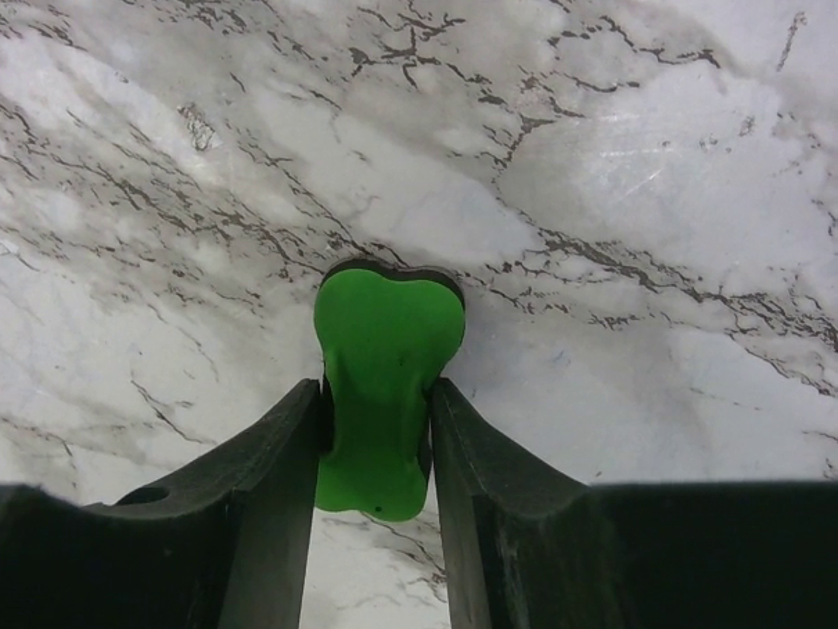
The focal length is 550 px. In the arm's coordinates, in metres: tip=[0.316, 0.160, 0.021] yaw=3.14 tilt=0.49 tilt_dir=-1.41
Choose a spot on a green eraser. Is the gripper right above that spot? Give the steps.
Green eraser: at (389, 326)
Spot straight below the gripper: (376, 390)
Gap right in the picture: about 0.005 m
Gap up in the picture: about 0.023 m
Picture right, in the arm's axes = (cos(yaw), sin(yaw)) = (cos(3.14), sin(3.14)) = (-1.000, 0.002)
Picture up, in the arm's axes = (-sin(yaw), cos(yaw)) = (-0.002, -1.000)
Move = gap right * picture right + gap up * picture up = 0.005 * (-1.000, 0.002) + 0.023 * (-0.002, -1.000) = (-0.005, -0.023) m
New position = tip + move = (0.316, 0.160) + (-0.005, -0.023) = (0.311, 0.137) m
Length of the move = sqrt((-0.005)^2 + (-0.023)^2) = 0.024 m
Lined up (within 0.02 m)? 0.024 >= 0.02, so no
